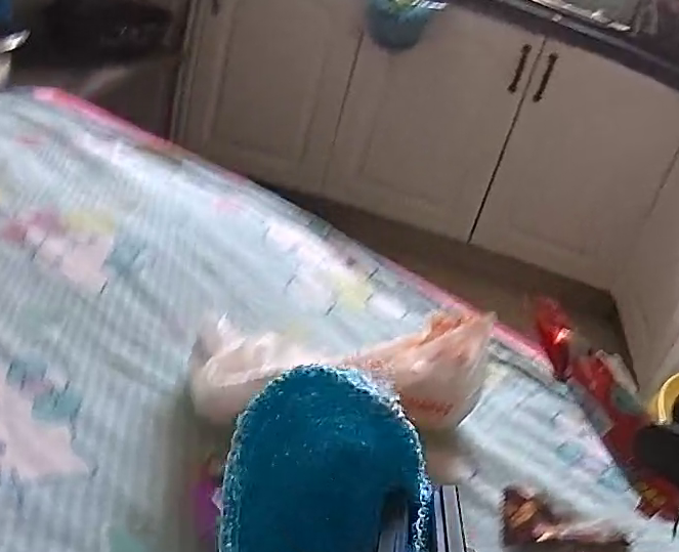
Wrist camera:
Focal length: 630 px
### depth from camera for the blue scrubby cloth at (310, 493)
In meters, please.
0.12

### Verify: the point at (368, 125) has smaller depth from the camera than the point at (410, 549).
no

### What depth does the camera see the point at (554, 160) at? In meters, please.
1.50

### Report the depth value at the point at (411, 88). In meters, please.
1.50

### Seen from the camera, which is farther off, the point at (550, 214) or the point at (676, 86)?
point at (550, 214)

### distance camera the point at (589, 3)
In meters, please.
1.67

